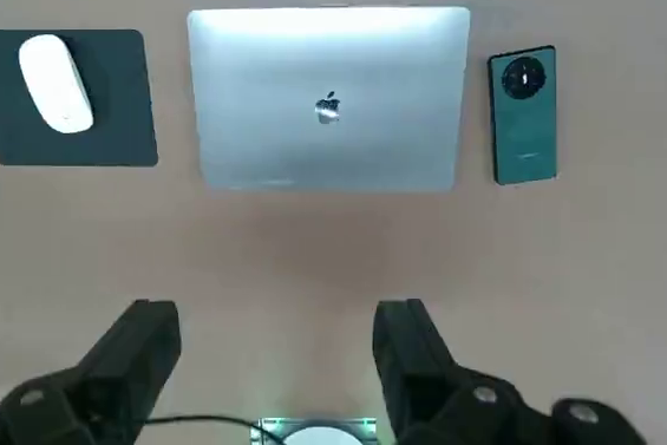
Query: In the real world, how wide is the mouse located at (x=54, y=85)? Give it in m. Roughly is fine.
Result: My estimate is 0.06 m.
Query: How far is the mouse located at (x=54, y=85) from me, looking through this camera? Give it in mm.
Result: Close to 509 mm.
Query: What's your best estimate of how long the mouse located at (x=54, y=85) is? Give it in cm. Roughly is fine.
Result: Maybe 11 cm.
